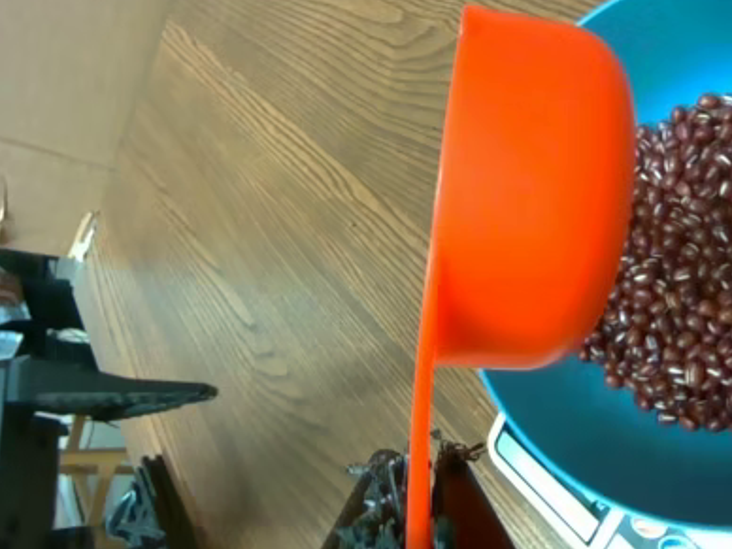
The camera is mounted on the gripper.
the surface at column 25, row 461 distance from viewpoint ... 275 millimeters
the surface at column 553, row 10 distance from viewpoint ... 339 millimeters
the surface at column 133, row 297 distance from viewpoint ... 774 millimeters
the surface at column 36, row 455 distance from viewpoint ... 282 millimeters
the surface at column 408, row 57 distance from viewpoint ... 432 millimeters
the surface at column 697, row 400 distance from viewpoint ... 205 millimeters
